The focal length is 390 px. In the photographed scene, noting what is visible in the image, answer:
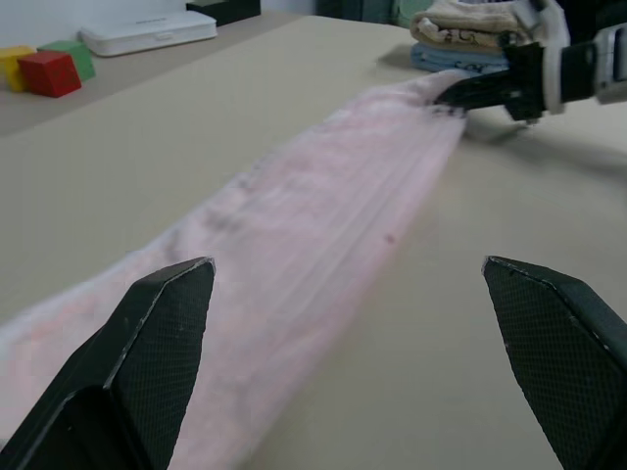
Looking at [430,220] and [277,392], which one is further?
[430,220]

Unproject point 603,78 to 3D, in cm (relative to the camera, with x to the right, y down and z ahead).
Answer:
(23.8, -13.0, 31.1)

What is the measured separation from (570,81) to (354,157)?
195mm

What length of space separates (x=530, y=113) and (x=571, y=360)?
13.91 inches

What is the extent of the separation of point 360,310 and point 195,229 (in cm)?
12.1

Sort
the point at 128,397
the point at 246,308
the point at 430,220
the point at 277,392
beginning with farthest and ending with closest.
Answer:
the point at 430,220 → the point at 246,308 → the point at 277,392 → the point at 128,397

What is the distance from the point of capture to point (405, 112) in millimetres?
398

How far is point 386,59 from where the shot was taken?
0.574 metres

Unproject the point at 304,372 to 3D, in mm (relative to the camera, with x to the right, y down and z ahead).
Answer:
(-4, 62, 175)

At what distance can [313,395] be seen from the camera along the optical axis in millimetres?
167

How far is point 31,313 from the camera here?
19.8cm

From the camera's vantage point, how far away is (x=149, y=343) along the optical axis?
0.217 ft

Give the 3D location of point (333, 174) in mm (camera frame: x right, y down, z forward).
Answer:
(16, -49, 306)

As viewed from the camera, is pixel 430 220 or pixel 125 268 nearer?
pixel 125 268

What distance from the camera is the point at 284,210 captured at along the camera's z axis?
269 mm

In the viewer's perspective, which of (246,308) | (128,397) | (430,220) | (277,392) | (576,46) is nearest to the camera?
(128,397)

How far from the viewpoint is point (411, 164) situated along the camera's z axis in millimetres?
322

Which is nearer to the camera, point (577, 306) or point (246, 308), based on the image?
point (577, 306)

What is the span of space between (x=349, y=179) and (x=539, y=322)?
0.765 ft

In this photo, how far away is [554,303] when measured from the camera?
0.238 ft

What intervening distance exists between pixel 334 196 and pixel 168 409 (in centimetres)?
22.5

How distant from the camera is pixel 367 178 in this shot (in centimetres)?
30.3

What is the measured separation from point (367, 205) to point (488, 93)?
198mm
